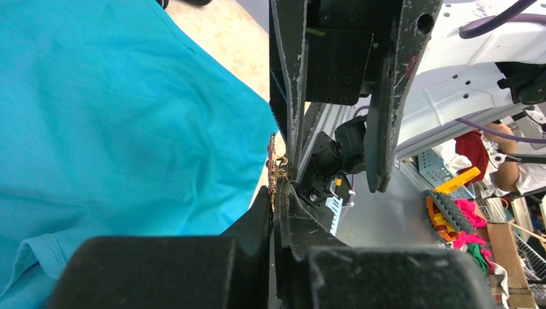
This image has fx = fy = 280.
Of the surface at <501, 232> and the surface at <431, 199>, the more distant from the viewpoint is the surface at <501, 232>.
Comparing the surface at <449, 18> and the surface at <467, 242>, the smaller distance from the camera belongs to the surface at <449, 18>.
From the lens, the surface at <313, 133> is about 24.7 inches away.
The camera is separated from the surface at <472, 71> by 15.2 inches.
The surface at <310, 14> has a depth from the camera of 6.3 inches.
A straight line from the surface at <467, 242> to the surface at <431, 199> would be 15.8 inches long.
